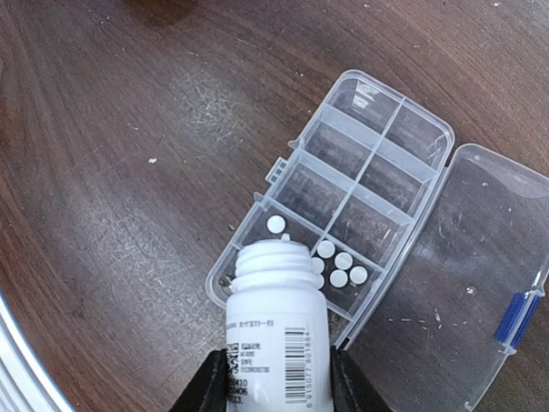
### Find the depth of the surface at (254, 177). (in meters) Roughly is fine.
It's 0.15 meters away.

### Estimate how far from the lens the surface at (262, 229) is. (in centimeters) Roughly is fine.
That's 15 centimeters.

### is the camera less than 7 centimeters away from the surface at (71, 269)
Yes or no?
No.

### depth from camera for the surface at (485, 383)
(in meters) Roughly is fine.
Depth: 0.12 meters.

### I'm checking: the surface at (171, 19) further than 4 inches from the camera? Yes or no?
Yes.

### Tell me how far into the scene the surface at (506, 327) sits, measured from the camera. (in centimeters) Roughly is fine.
10 centimeters from the camera.

